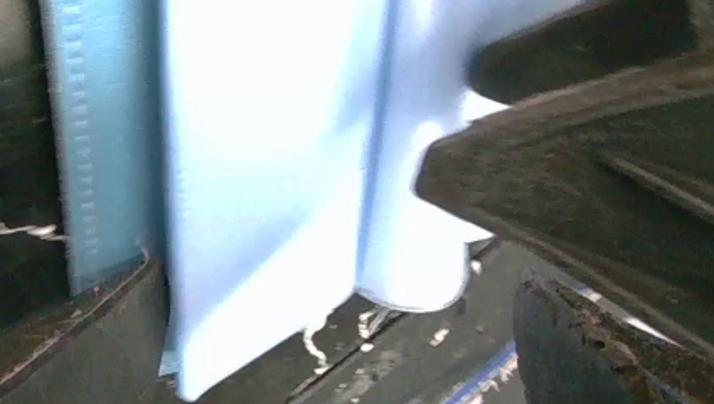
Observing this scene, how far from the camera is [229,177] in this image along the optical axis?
0.15 meters

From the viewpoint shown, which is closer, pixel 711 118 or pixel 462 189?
pixel 711 118

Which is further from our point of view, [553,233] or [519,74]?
[519,74]

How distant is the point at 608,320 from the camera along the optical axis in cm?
10.9

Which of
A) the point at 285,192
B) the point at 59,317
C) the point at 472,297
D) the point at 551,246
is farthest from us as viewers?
the point at 472,297

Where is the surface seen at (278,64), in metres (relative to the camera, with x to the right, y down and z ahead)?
(-0.016, -0.027, 0.145)

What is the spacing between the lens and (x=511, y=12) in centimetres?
18.8

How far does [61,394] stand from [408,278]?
112 millimetres

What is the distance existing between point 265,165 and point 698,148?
0.08 meters

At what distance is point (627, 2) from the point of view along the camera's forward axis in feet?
0.56

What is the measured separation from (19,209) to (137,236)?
0.074 ft

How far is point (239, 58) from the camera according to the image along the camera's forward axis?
13.7 centimetres

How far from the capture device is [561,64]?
0.18 m

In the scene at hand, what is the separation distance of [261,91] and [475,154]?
1.72 inches

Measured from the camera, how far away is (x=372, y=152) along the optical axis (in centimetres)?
17.9

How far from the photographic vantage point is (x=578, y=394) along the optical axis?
4.35 inches

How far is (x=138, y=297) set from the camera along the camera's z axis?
0.436 ft

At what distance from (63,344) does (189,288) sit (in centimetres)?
5.4

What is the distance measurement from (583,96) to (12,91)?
10.0cm

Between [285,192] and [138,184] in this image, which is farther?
[285,192]

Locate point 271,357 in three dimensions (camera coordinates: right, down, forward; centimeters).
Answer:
(-2.4, 4.4, 20.6)

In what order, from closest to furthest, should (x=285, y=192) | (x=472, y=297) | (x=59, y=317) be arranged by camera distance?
(x=59, y=317), (x=285, y=192), (x=472, y=297)

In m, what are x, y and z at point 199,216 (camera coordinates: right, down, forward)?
(-0.032, 0.003, 0.146)
